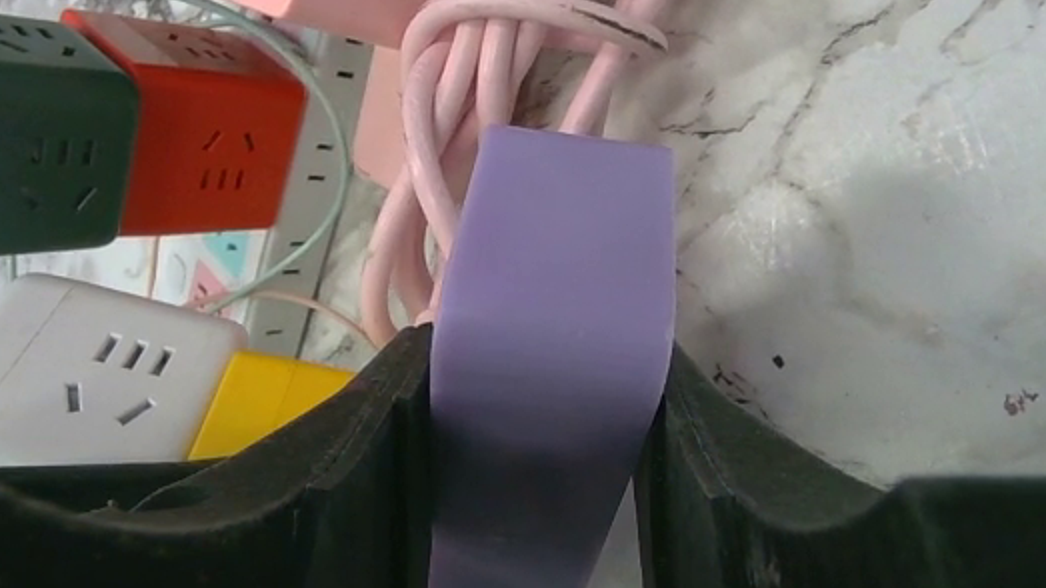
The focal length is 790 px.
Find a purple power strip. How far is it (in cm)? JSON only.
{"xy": [559, 295], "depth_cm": 10.3}
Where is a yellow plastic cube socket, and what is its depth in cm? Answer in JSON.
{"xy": [265, 393], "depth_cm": 18.7}
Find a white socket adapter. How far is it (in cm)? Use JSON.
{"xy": [75, 373], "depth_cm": 17.6}
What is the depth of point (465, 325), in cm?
10.0
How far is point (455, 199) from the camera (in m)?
0.20
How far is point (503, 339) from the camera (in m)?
0.10
